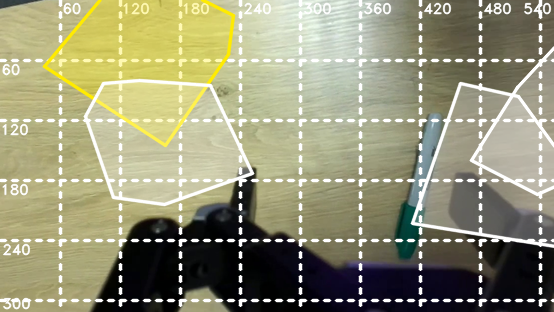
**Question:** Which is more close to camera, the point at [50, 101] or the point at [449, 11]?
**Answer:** point at [449, 11]

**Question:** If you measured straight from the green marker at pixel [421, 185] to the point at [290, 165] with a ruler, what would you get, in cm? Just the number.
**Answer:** 12.3

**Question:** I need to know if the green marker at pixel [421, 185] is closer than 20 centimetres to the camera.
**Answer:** No

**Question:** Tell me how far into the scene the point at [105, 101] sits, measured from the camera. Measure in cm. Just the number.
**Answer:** 38.0

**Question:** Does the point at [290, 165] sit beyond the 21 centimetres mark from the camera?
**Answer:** Yes

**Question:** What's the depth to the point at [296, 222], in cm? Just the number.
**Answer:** 36.7

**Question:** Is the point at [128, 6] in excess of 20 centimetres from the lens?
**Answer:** Yes

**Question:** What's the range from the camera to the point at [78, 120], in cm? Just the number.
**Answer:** 38.7

